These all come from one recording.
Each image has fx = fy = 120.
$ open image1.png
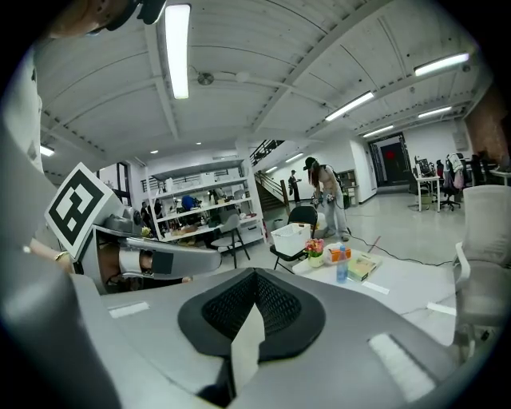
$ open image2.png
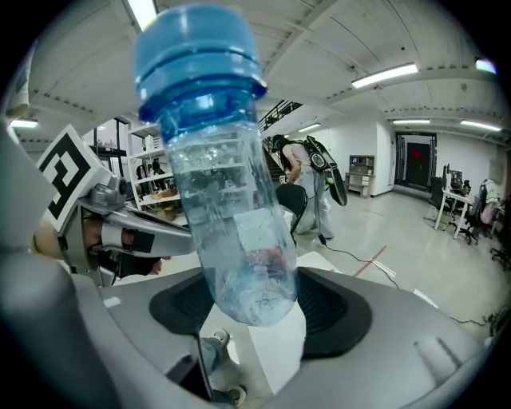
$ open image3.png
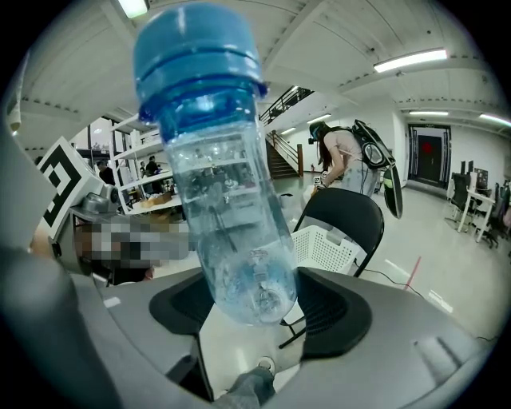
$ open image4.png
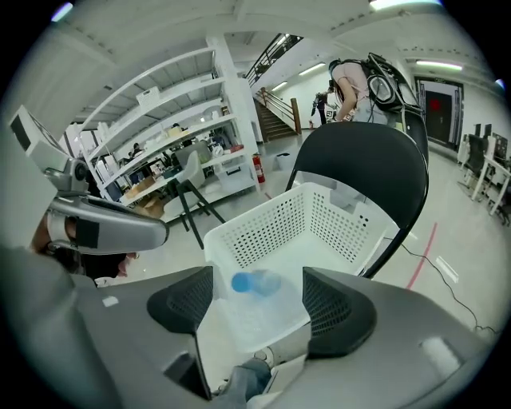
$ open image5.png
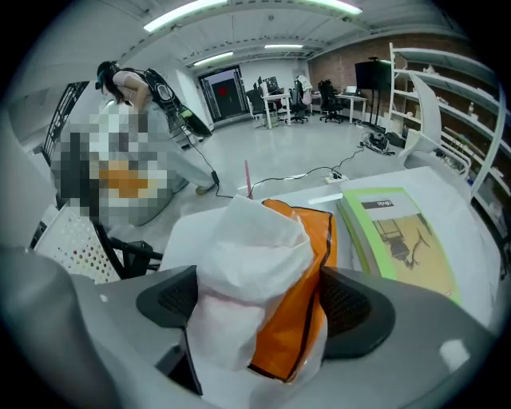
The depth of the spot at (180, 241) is 0.21 m.
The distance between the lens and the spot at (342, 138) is 1.57 m.
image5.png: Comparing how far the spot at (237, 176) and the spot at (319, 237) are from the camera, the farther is the spot at (237, 176).
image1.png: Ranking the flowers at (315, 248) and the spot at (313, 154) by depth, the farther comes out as the spot at (313, 154).
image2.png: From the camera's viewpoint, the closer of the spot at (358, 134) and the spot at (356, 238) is the spot at (356, 238).
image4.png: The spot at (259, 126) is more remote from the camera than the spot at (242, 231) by 2.94 m.
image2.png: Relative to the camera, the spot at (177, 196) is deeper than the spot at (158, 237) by 1.68 m.
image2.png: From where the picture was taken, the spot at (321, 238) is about 1.39 m away.
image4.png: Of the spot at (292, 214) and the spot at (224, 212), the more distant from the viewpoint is the spot at (224, 212).
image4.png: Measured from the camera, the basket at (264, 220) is 0.34 m away.
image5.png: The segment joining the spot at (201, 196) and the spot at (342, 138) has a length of 2.25 m.
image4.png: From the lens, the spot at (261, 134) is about 3.41 m away.
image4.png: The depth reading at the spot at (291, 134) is 3.74 m.
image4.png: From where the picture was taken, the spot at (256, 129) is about 3.25 m away.
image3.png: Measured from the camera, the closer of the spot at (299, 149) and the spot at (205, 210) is the spot at (205, 210).
